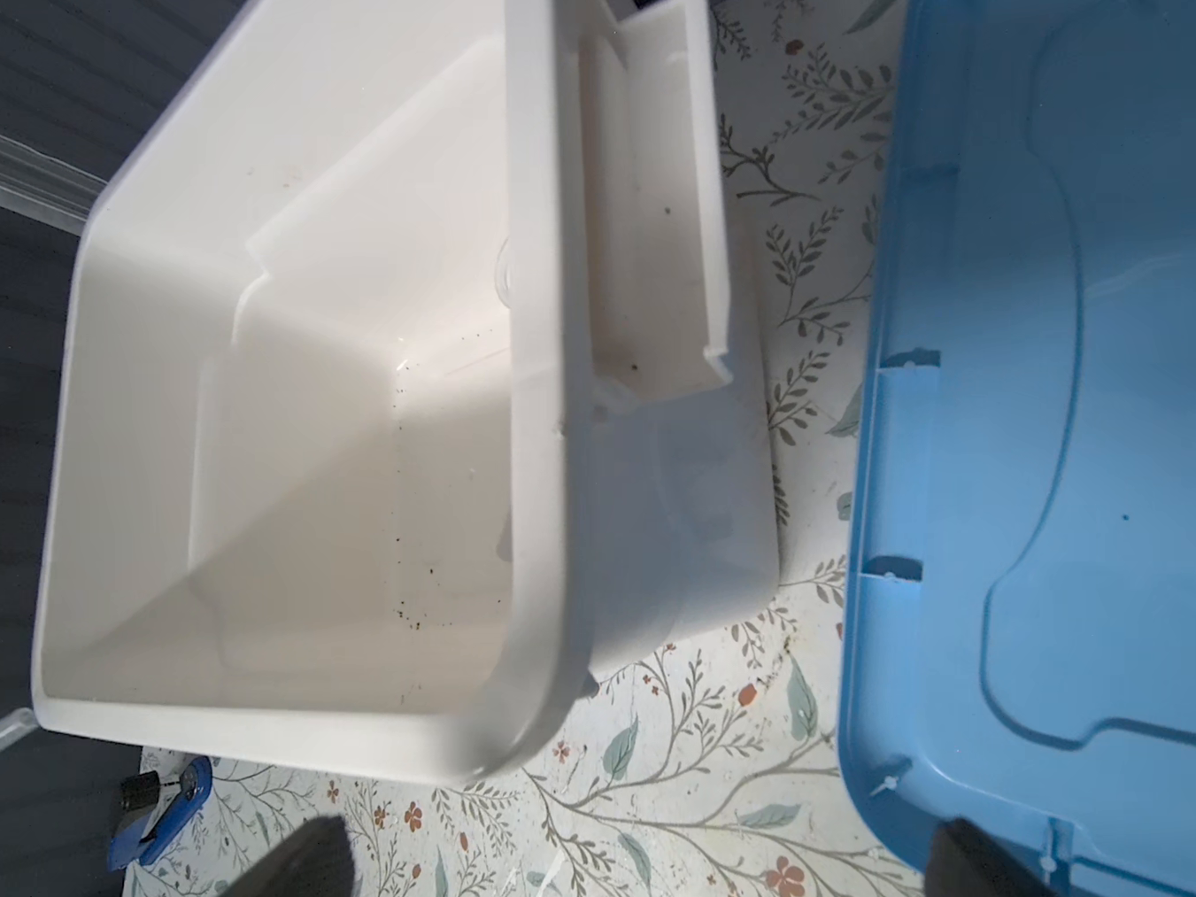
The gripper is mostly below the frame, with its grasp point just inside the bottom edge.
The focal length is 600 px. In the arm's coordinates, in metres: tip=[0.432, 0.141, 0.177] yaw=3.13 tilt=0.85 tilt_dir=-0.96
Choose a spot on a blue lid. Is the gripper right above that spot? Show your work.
Blue lid: at (1187, 560)
Going straight down, the gripper lands at: (867, 723)
Error right in the picture: about 0.096 m
Error up in the picture: about 0.051 m
Picture right, in the arm's axes = (cos(yaw), sin(yaw)) = (cos(3.13), sin(3.13)) = (-1.000, 0.012)
Picture up, in the arm's axes = (-sin(yaw), cos(yaw)) = (-0.012, -1.000)
Move = error right * picture right + error up * picture up = 0.096 * (-1.000, 0.012) + 0.051 * (-0.012, -1.000) = (-0.097, -0.050) m
Target = tip + move = (0.432, 0.141) + (-0.097, -0.050) = (0.335, 0.091) m
Length of the move = sqrt((-0.097)^2 + (-0.050)^2) = 0.109 m
Lined up (within 0.02 m)? 0.109 >= 0.02, so no
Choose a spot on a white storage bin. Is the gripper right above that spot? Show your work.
White storage bin: at (414, 479)
Going straight down, the gripper lands at: (867, 723)
Error right in the picture: about -0.286 m
Error up in the picture: about 0.129 m
Picture right, in the arm's axes = (cos(yaw), sin(yaw)) = (cos(3.13), sin(3.13)) = (-1.000, 0.012)
Picture up, in the arm's axes = (-sin(yaw), cos(yaw)) = (-0.012, -1.000)
Move = error right * picture right + error up * picture up = -0.286 * (-1.000, 0.012) + 0.129 * (-0.012, -1.000) = (0.284, -0.132) m
Target = tip + move = (0.432, 0.141) + (0.284, -0.132) = (0.716, 0.009) m
Length of the move = sqrt(0.284^2 + (-0.132)^2) = 0.313 m
Lined up (within 0.02 m)? 0.313 >= 0.02, so no
